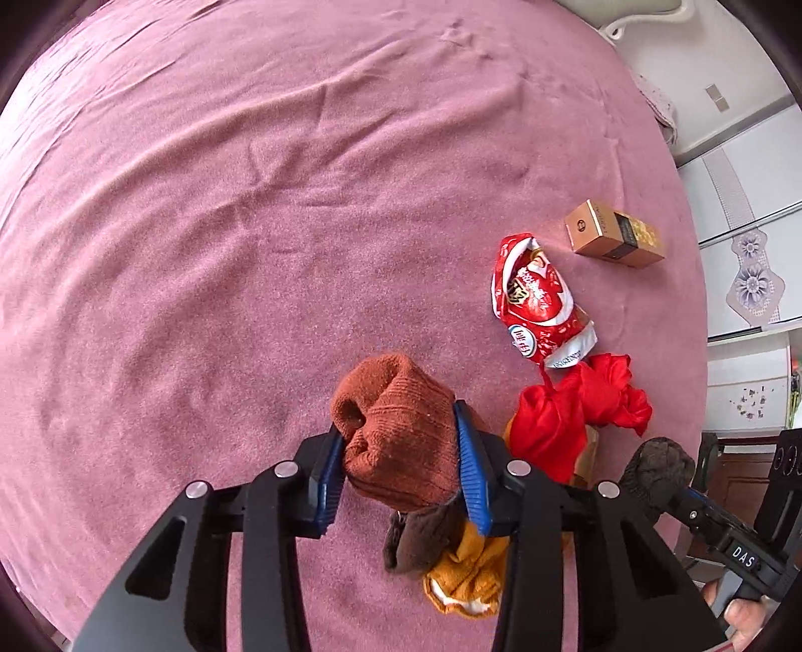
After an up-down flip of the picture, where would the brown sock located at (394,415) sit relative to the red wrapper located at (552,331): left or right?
left

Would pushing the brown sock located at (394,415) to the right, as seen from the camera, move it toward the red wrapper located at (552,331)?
yes

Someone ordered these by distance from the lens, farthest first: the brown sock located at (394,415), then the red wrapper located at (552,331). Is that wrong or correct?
wrong

